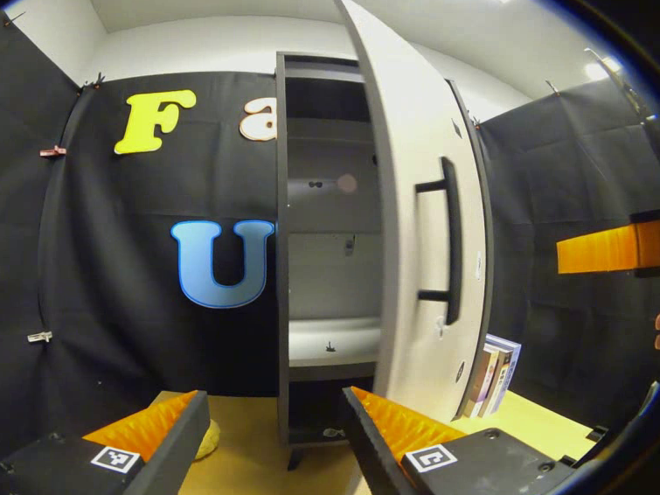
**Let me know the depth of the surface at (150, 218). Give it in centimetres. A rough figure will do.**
About 72 centimetres.

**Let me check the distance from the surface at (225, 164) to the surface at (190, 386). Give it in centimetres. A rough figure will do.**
About 84 centimetres.

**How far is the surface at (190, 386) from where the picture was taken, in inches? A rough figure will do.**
About 28 inches.

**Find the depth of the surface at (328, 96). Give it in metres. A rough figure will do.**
About 0.54 metres.

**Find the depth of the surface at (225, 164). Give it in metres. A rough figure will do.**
About 0.81 metres.

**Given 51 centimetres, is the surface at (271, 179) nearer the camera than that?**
No.

